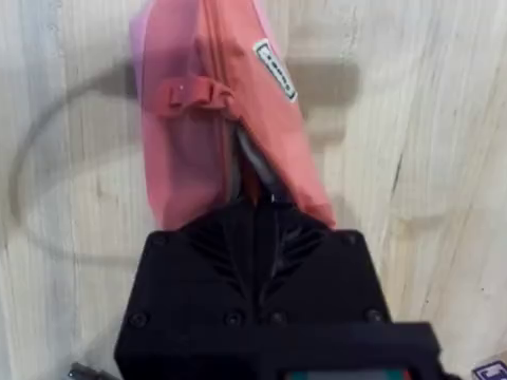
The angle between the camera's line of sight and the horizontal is 70°.
